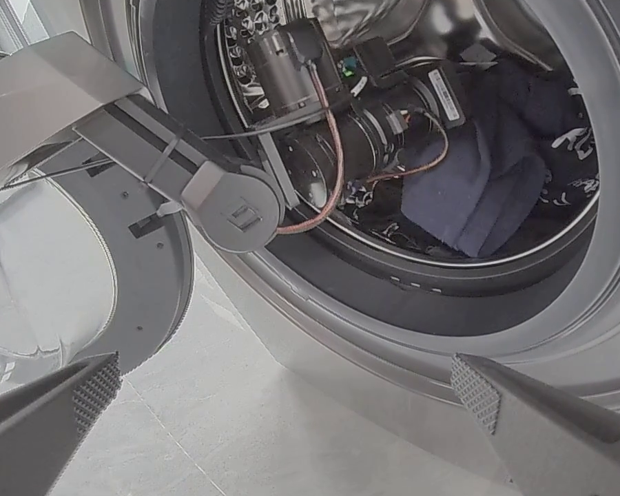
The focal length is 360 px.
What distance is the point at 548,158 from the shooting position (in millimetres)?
262

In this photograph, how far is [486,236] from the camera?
26.9 centimetres

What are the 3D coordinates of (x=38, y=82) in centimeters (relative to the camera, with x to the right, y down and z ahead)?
(-15.3, -8.8, 15.3)

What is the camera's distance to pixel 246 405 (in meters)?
0.64

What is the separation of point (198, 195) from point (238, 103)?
0.14 meters

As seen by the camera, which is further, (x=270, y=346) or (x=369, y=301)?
(x=270, y=346)

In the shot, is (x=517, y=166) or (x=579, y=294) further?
(x=517, y=166)

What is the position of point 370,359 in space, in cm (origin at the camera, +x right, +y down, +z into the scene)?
(5.9, 10.8, 34.7)

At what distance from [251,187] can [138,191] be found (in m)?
0.15

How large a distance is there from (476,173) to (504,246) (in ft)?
0.21

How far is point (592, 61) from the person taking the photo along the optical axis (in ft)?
0.26

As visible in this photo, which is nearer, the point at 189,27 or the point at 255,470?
the point at 189,27

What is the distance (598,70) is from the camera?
0.258 ft

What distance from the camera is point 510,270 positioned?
0.24 m

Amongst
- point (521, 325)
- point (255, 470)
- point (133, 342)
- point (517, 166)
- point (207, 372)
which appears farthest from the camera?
point (207, 372)

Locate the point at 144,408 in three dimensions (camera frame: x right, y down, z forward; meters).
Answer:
(-0.341, 0.355, 0.701)

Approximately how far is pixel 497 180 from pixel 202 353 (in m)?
0.70

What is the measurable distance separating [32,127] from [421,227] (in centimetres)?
31.3

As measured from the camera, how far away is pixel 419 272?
0.31 meters

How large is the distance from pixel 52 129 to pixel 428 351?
0.29 m

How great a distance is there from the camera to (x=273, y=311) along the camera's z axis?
1.440 ft

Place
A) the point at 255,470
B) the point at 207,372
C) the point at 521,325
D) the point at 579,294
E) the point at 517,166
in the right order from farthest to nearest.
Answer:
1. the point at 207,372
2. the point at 255,470
3. the point at 517,166
4. the point at 521,325
5. the point at 579,294

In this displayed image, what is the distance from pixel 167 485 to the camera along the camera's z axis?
0.55 metres
